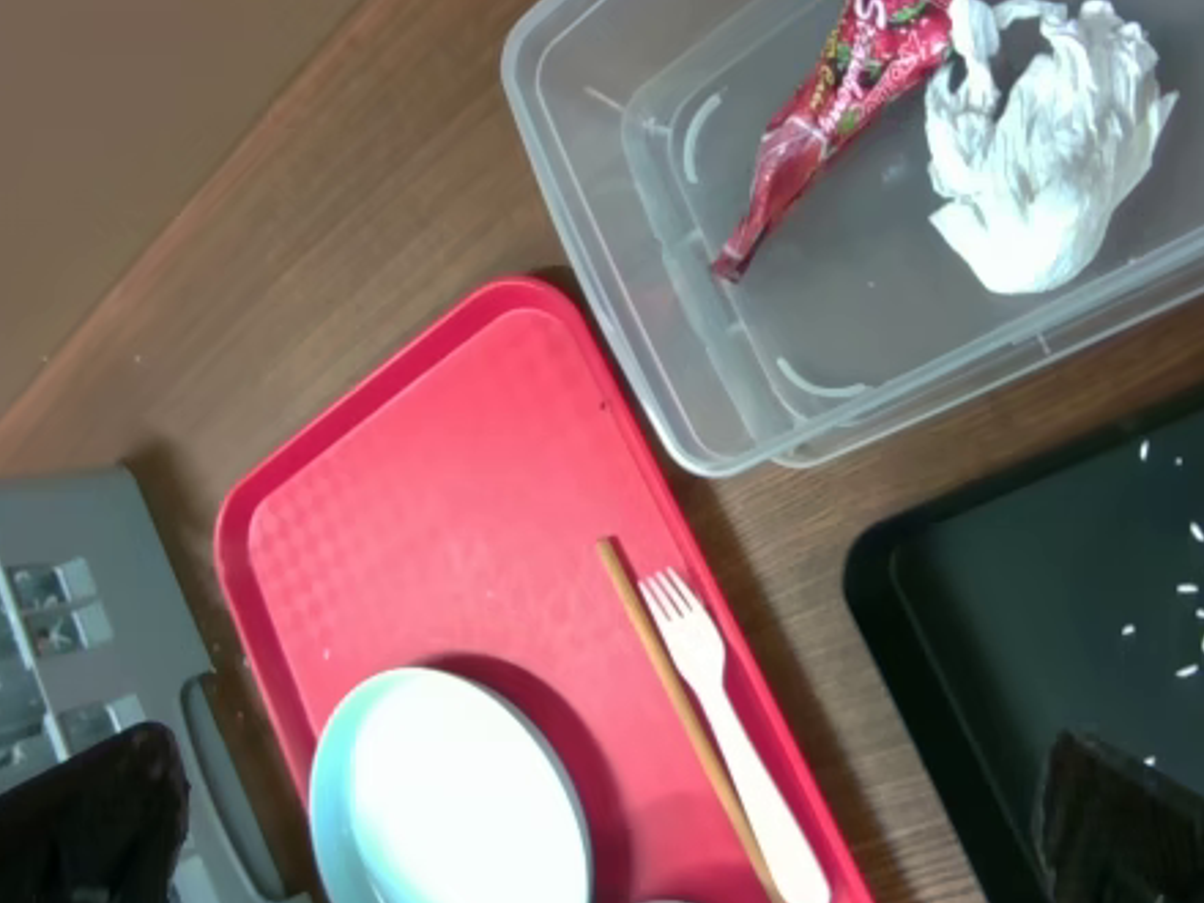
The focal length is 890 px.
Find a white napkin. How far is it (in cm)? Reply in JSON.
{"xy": [1035, 171], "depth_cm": 29.8}
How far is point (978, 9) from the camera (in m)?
0.320
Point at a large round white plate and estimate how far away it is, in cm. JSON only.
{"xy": [444, 814], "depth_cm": 47.8}
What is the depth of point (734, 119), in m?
0.387
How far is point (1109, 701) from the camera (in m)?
0.324
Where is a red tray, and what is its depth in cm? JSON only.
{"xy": [414, 526], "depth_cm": 48.6}
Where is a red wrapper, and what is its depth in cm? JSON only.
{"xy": [887, 39], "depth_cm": 34.1}
